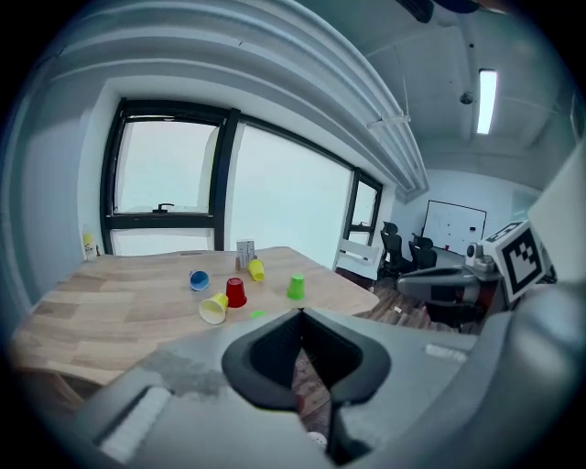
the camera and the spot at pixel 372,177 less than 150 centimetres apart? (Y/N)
N
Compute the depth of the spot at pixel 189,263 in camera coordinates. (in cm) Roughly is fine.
58 centimetres
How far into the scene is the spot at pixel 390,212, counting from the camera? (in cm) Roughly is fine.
222 centimetres
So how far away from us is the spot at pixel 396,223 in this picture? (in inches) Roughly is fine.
99 inches
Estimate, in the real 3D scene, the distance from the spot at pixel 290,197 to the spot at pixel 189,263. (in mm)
1071 millimetres
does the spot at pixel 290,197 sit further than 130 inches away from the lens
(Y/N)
N
